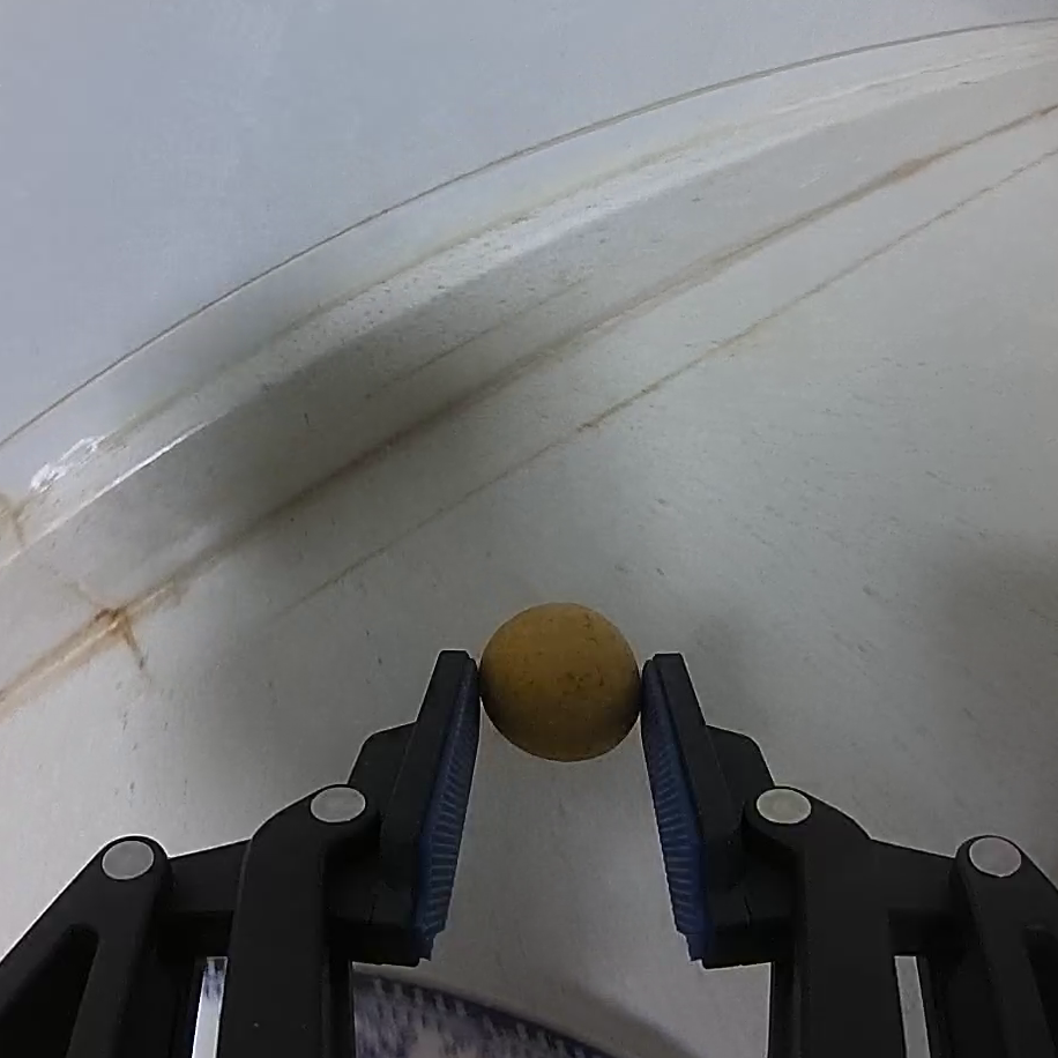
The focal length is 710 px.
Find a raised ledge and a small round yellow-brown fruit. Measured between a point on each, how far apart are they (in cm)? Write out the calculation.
Raised ledge: at (453, 311), depth ~ 18.5 cm
Small round yellow-brown fruit: at (559, 669), depth ~ 11.5 cm
Offset in the image plane ~ 8.3 cm
Depth offset = 18.5 - 11.5 = 7.0 cm
Straight-line distance = sqrt(offset in the image plane**2 + depth offset**2) = sqrt(8.3**2 + 7.0**2) = 10.9 cm
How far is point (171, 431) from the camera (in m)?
0.16
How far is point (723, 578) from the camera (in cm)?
18.3
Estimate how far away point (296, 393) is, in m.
0.17
